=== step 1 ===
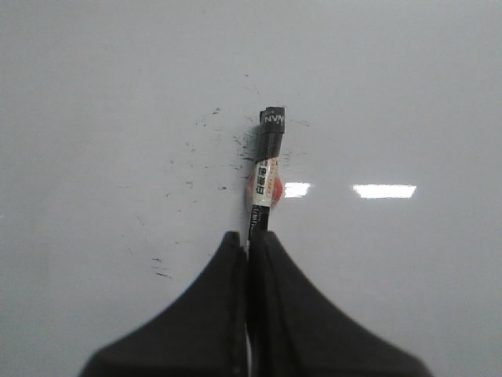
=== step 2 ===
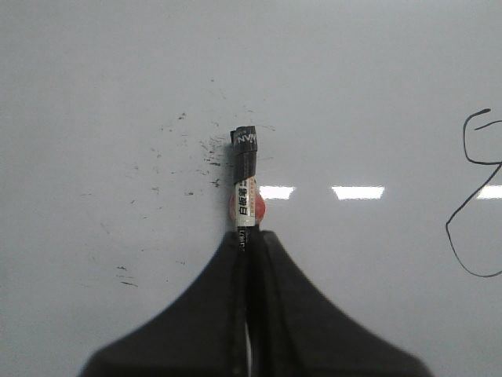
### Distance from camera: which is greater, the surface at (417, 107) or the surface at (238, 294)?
the surface at (417, 107)

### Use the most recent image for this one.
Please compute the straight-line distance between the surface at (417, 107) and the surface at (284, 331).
about 12.6 inches

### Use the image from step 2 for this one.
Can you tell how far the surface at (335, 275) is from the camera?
about 12.8 inches

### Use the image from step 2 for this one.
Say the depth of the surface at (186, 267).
about 12.7 inches

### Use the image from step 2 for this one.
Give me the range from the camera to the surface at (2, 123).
about 12.9 inches

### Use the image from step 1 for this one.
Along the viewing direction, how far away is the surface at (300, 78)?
about 13.3 inches

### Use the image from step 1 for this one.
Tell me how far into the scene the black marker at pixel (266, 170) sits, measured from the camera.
about 11.9 inches

